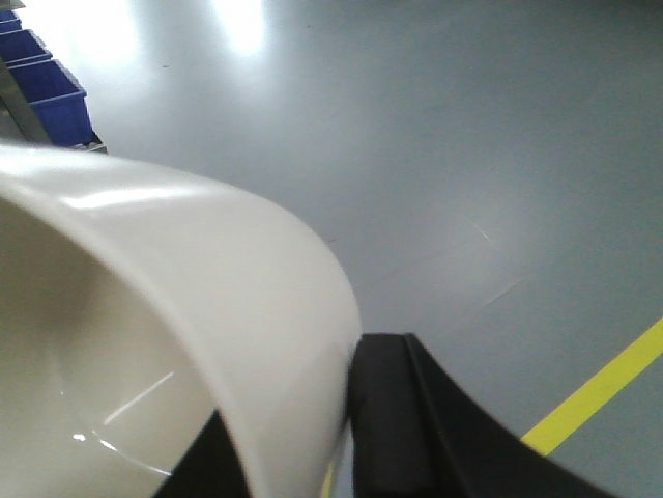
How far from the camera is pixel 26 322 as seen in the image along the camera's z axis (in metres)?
0.161

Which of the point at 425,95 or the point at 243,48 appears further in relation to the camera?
the point at 243,48

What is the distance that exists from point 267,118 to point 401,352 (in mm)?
1979

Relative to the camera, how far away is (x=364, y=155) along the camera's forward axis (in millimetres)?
1769

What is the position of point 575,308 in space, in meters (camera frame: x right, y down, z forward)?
(0.590, 0.187, 1.236)

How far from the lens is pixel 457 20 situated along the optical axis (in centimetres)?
238.9

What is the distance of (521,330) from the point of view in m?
1.213

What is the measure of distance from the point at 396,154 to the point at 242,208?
5.477ft

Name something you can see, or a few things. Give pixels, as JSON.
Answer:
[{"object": "white bin", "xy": [155, 312]}]

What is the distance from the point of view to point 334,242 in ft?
4.905

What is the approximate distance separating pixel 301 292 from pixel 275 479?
0.040 m

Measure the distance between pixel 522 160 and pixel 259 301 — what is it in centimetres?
168.8

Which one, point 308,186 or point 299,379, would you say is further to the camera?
point 308,186

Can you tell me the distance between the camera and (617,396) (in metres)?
1.079

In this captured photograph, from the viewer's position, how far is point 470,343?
120.2 cm

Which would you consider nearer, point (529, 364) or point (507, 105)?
point (529, 364)

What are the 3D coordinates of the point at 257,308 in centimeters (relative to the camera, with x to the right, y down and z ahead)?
(-1.4, 1.5, 9.7)

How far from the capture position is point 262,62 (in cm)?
235.8
